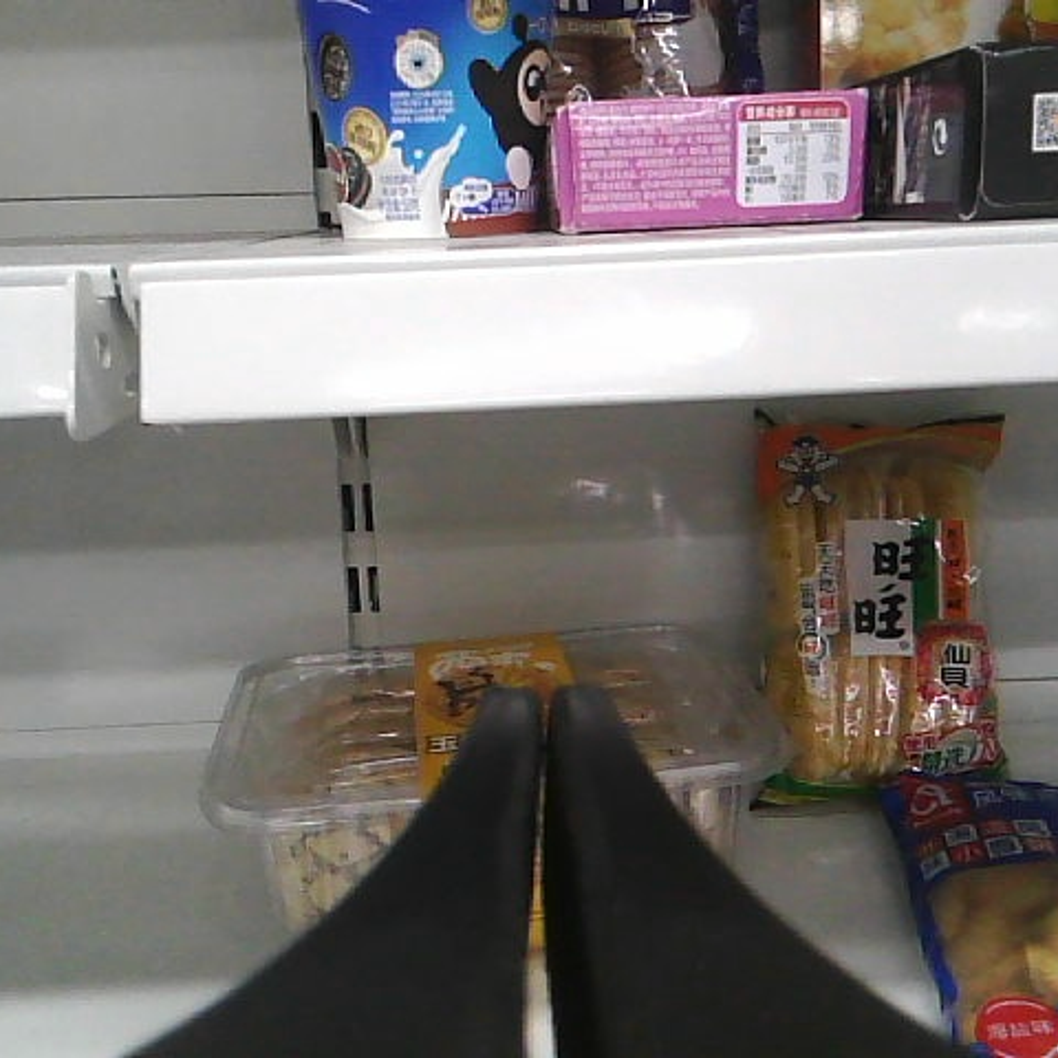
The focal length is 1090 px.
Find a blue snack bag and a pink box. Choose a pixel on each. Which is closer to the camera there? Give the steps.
Blue snack bag: pixel (1043, 907), depth ≈ 43.1 cm
Pink box: pixel (708, 159), depth ≈ 30.5 cm
Comparison: 30.5 < 43.1
Closer to the camera: pink box
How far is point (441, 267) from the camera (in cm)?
21.9
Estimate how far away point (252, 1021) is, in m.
0.060
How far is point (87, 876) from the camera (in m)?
0.536
